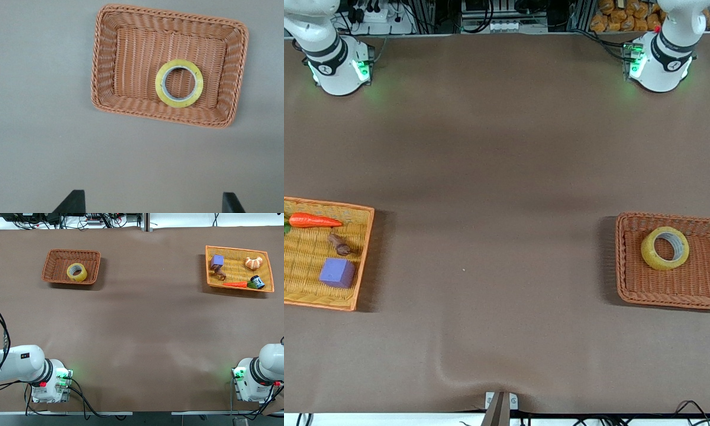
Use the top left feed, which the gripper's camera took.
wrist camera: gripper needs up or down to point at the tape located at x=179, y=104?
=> up
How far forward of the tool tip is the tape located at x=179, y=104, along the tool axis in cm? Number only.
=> 42.6
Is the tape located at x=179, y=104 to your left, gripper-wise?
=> No.
